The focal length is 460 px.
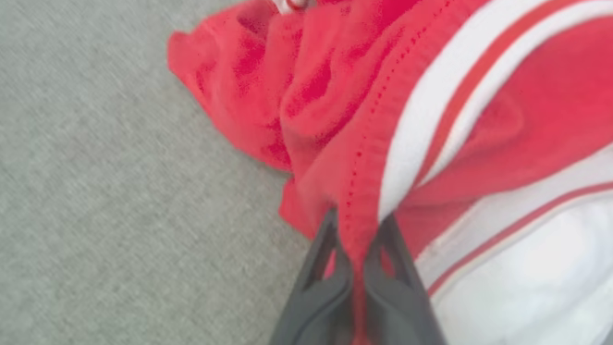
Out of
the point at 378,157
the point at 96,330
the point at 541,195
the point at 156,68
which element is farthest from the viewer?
the point at 156,68

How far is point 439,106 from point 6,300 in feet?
0.541

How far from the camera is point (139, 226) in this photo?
0.586 feet

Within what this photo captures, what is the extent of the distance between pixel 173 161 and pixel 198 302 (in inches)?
2.24

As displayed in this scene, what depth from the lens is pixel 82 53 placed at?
21.8 centimetres

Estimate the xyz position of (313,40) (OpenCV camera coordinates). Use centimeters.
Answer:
(0.2, -3.9, 13.5)

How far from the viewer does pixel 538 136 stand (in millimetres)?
107

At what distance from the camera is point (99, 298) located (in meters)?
0.169

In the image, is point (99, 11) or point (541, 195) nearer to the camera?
point (541, 195)

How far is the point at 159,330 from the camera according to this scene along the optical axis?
0.162 metres

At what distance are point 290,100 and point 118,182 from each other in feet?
0.296

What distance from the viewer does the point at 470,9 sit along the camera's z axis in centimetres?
9.5

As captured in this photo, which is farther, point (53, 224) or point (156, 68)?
point (156, 68)

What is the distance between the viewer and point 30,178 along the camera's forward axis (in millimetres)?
192

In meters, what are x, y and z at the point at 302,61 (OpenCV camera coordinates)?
(-0.001, -0.032, 0.136)

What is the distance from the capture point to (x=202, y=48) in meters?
0.187

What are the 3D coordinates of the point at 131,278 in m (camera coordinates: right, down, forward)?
(-0.061, 0.038, 0.170)

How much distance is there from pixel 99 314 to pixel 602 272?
167mm

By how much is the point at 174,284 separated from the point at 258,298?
0.030m

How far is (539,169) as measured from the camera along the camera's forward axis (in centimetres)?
10.8

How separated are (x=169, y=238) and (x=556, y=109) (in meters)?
0.137

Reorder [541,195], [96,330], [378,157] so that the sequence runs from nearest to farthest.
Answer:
1. [378,157]
2. [541,195]
3. [96,330]
